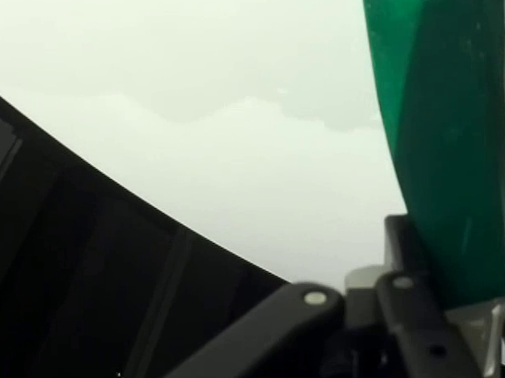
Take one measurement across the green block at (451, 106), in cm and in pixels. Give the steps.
Actual span ~ 2.9 cm
Opposite edges: (382, 117), (503, 99)
Apparent span = sqrt((503 - 382)**2 + (117 - 99)**2) = 122 px
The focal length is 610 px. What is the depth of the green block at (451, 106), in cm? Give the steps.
Depth = focal length * actual span / apparent span = 610 * 2.9 / 122 = 14.5 cm
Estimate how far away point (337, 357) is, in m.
0.118
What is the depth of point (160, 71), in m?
0.283
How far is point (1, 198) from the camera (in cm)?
203.6
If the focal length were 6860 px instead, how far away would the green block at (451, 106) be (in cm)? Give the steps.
Depth = focal length * actual span / apparent span = 6860 * 2.9 / 122 = 163.1 cm
